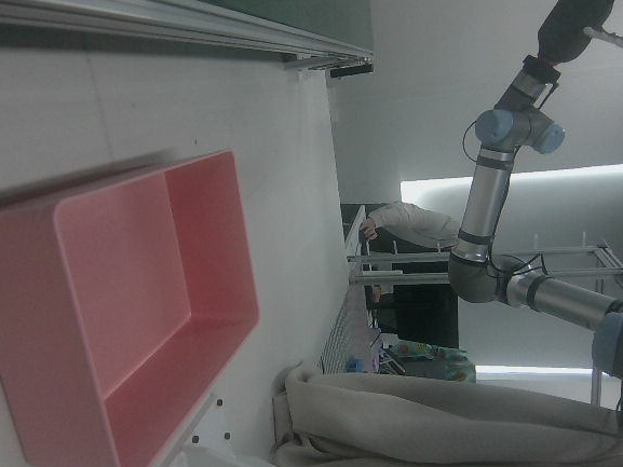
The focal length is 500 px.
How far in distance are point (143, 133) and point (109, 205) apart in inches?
4.73

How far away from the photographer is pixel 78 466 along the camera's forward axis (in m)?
0.40

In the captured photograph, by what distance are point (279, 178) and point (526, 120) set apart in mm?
577

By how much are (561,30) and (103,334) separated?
44.42 inches

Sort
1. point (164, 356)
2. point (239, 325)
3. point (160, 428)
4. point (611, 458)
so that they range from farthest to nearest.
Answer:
point (611, 458)
point (239, 325)
point (164, 356)
point (160, 428)

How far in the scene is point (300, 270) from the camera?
1.24 metres

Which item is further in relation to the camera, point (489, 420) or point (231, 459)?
point (489, 420)

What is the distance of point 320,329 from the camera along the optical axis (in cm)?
139.5

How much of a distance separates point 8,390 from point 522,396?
0.90 meters

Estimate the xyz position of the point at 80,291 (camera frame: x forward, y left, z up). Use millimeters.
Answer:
(492, 229, -58)

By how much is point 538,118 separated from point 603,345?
0.53m

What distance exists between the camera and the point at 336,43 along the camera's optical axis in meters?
0.83

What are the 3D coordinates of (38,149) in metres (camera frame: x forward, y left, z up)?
(0.454, 0.251, 0.077)

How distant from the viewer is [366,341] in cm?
212.3

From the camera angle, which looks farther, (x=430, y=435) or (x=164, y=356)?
(x=430, y=435)

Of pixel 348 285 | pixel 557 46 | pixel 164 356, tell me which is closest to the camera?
pixel 164 356

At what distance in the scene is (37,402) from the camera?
39.0cm

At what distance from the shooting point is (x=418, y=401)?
1014 mm

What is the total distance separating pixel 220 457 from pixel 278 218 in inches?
22.29

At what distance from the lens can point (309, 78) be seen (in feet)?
4.66

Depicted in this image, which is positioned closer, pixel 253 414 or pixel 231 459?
pixel 231 459

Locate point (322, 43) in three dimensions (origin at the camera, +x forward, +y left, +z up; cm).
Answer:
(73.7, -1.6, 28.2)

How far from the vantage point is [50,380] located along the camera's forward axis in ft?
1.24
